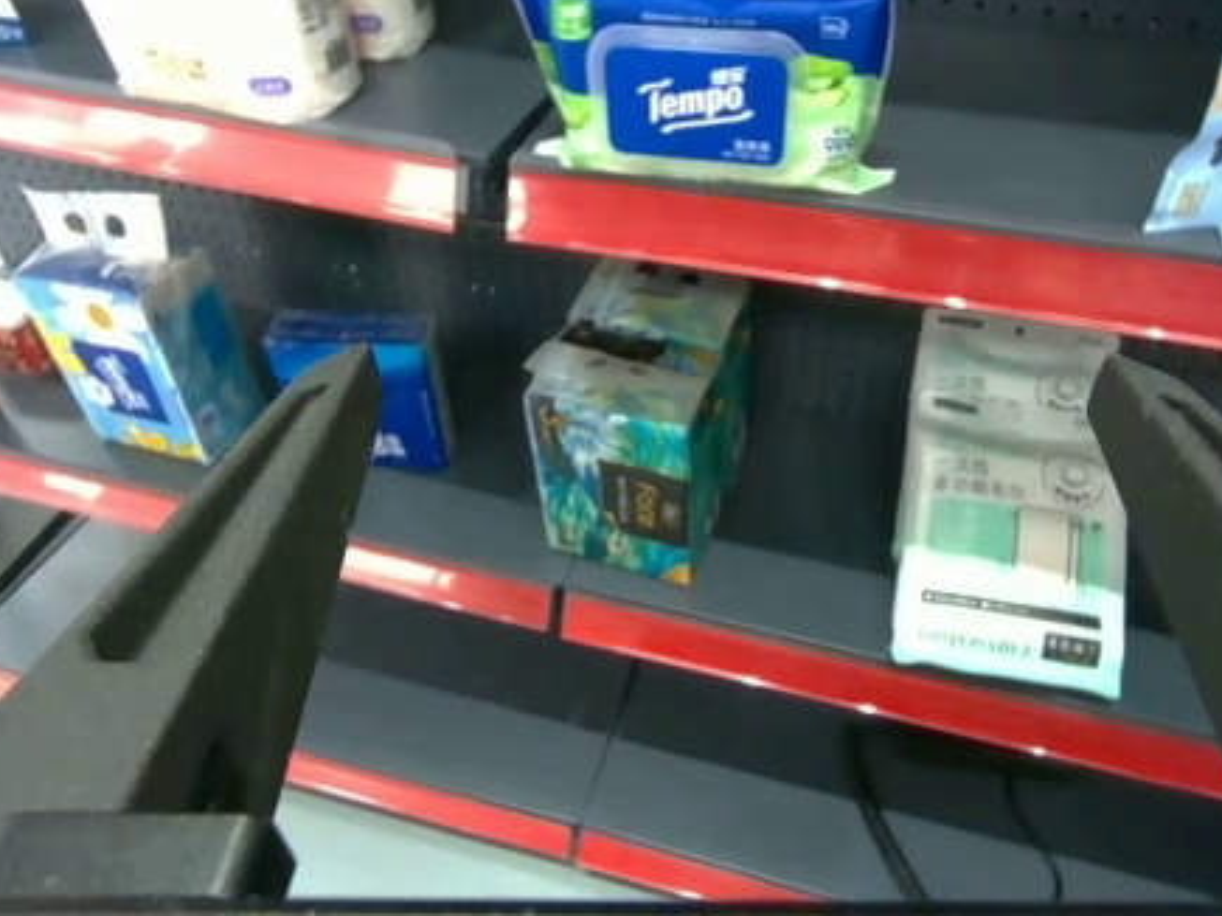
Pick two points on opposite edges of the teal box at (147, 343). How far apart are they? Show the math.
Physical span ≈ 14.8 cm
Opposite edges: (69, 383), (222, 306)
Span in the image = √((222 - 69)² + (383 - 306)²) = 171 px
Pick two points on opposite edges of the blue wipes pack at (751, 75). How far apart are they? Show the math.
Physical span ≈ 18.0 cm
Opposite edges: (541, 66), (884, 81)
Span in the image = √((884 - 541)² + (81 - 66)²) = 343 px
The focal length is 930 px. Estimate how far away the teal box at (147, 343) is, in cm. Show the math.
Distance from the camera = focal length · physical span / span in the image = 930 · 14.8 / 171 = 80.5 cm
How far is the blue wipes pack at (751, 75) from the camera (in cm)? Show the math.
Distance from the camera = focal length · physical span / span in the image = 930 · 18.0 / 343 = 48.8 cm
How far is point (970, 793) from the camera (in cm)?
101.7
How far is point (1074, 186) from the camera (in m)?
0.51
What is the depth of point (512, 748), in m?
1.02
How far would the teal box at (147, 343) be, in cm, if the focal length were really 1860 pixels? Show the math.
Distance from the camera = focal length · physical span / span in the image = 1860 · 14.8 / 171 = 161.0 cm
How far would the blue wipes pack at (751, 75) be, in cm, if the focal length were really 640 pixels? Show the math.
Distance from the camera = focal length · physical span / span in the image = 640 · 18.0 / 343 = 33.6 cm
